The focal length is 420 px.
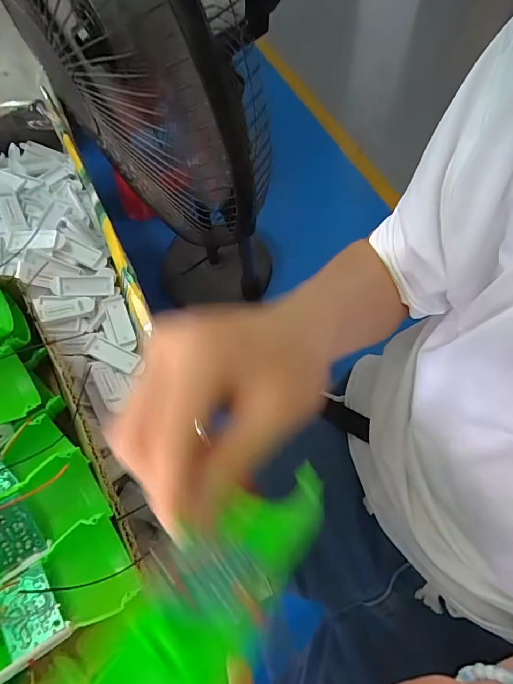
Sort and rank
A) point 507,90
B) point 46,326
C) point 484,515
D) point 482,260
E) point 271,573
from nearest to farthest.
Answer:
point 271,573, point 507,90, point 482,260, point 484,515, point 46,326

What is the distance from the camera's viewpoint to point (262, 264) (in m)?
1.350

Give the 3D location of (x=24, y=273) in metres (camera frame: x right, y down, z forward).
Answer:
(-0.218, -0.065, 0.392)

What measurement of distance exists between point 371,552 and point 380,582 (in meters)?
0.029

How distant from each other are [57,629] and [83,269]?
0.312 metres

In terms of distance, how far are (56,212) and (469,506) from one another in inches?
19.18

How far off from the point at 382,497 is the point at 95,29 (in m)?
0.501

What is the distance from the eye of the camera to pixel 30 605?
0.212 m

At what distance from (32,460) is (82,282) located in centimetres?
19.4

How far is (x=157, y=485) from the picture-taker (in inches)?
6.23

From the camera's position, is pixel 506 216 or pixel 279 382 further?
pixel 506 216

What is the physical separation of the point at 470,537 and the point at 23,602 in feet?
1.091

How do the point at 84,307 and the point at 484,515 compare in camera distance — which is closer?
the point at 484,515

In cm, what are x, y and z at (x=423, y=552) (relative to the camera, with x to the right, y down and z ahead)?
(15.4, 19.3, 38.3)

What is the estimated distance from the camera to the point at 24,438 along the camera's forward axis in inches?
11.06

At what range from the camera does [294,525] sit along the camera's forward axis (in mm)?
149

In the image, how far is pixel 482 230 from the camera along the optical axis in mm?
247

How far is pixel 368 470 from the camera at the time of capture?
433mm

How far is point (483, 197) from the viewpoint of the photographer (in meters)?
0.238

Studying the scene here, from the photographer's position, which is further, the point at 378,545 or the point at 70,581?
the point at 378,545

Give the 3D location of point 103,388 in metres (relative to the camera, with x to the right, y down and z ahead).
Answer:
(-0.136, 0.041, 0.372)

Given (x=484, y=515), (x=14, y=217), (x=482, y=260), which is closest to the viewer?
(x=482, y=260)

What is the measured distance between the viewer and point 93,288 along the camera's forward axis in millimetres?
415
